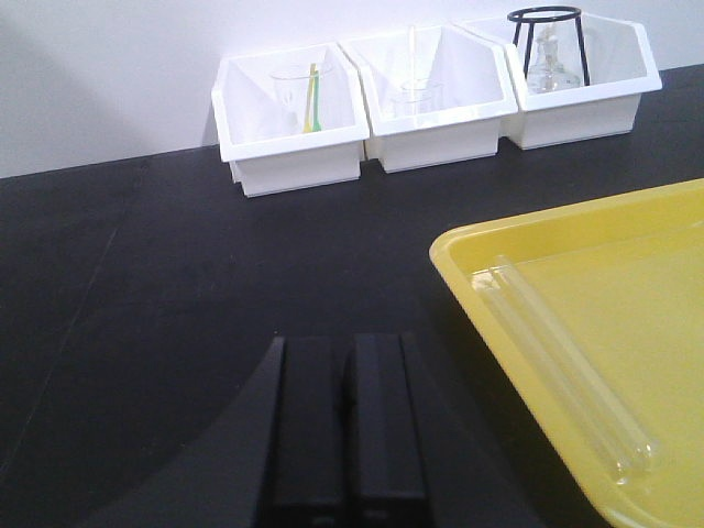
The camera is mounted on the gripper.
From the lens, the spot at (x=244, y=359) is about 37.5 cm away.
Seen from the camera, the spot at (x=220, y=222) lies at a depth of 56.0 cm.
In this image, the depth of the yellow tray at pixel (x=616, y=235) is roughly 43.4 cm.
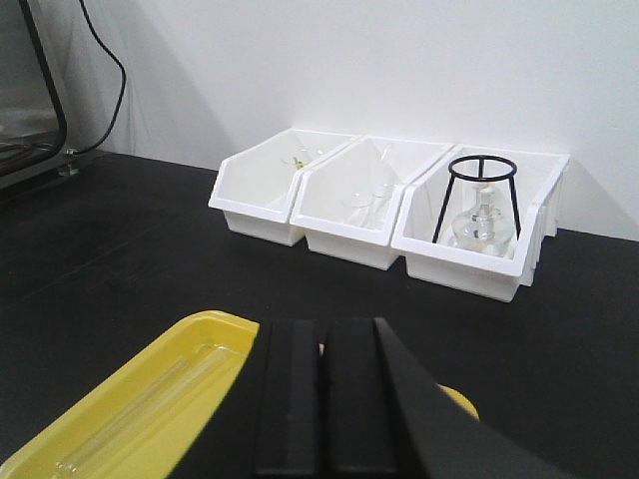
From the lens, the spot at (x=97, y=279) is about 71.9 cm away.
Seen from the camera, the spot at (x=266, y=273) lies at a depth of 68.9 cm.
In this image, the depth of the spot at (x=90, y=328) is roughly 61.6 cm.
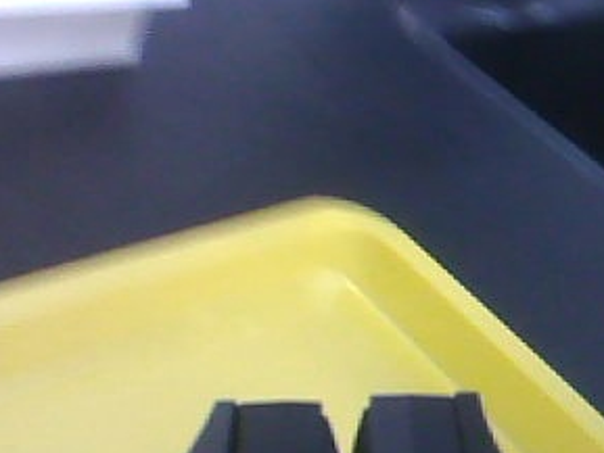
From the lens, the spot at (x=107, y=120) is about 58.6 cm away.
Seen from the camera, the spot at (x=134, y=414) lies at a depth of 42.5 cm.
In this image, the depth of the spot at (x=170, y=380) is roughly 44.3 cm.
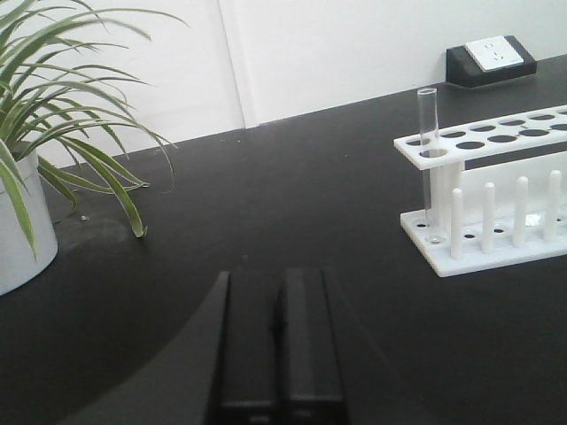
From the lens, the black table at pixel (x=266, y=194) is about 59.4 cm away.
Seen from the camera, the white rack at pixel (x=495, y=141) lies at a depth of 39.4 cm.
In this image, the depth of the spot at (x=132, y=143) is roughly 87.5 cm.
